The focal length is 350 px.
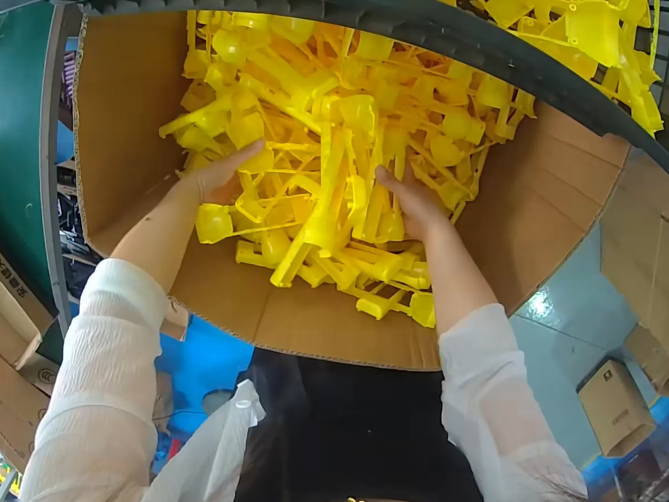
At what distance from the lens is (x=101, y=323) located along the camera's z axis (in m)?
0.229

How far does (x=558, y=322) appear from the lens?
126.2 cm

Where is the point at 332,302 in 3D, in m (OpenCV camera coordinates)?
(-0.003, 0.074, 0.488)

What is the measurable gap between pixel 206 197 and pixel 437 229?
0.295m

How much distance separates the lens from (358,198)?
37.8 cm

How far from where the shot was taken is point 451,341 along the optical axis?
1.127 ft

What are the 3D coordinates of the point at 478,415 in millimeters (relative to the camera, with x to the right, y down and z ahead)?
(120, 128, 238)

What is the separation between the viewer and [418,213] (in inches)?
16.89

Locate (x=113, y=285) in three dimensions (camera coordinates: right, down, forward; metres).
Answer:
(-0.190, 0.027, 0.253)

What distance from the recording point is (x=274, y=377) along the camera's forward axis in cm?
45.4

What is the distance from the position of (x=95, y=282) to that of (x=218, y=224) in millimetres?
196

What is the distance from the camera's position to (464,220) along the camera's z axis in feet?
1.929

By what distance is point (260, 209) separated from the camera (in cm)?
43.6

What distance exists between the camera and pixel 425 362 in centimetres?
42.5

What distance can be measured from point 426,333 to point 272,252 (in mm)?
252
